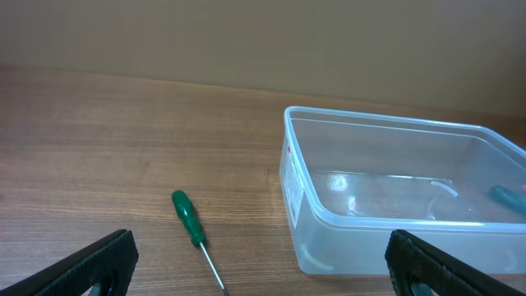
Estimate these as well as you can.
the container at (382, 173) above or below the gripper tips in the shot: above
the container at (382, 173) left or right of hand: right
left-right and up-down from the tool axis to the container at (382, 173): right 18 cm; down 14 cm
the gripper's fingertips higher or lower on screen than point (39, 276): higher
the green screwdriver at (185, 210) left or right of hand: left
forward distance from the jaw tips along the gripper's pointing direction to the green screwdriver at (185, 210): 16 cm
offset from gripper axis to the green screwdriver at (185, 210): left 8 cm; down 11 cm
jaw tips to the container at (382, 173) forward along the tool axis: 27 cm
